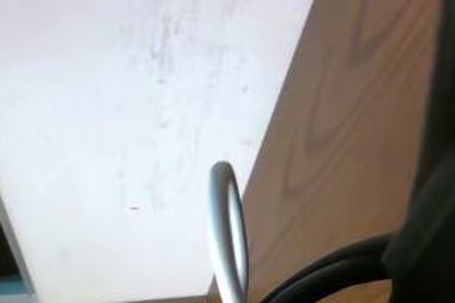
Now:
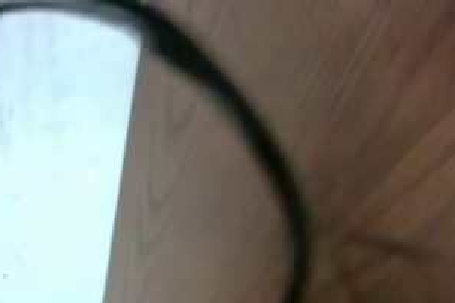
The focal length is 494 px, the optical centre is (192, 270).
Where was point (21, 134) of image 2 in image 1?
[183, 54]
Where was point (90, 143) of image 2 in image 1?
[249, 72]
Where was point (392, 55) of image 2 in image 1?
out of view
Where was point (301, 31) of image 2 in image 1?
out of view
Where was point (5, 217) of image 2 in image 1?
[148, 146]
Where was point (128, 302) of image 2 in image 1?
[256, 251]
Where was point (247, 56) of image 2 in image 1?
out of view
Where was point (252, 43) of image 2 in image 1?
out of view
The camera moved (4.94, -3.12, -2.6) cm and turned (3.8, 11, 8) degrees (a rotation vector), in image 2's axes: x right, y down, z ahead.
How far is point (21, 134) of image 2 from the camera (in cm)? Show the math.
Match in image 1: (183, 54)
Lens distortion: small
Without the rotation = (183, 54) rotated by (-3.8, -11, -8) degrees = (60, 97)
Parallax in x = 60 − 21 = 39 px
Pixels from centre = 60 − 192 = -132 px
Depth = (focal length × move right − pixels from centre × move ahead) / parallax = (494 × 4.94 − (-132) × (-2.6)) / 39 = (2440.36 − 343.2) / 39 = 2097.16 / 39 = 53.8 cm
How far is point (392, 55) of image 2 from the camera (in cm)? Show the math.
Match in image 1: out of view, so can't triangulate
Depth by eye ≈ 21.6 cm
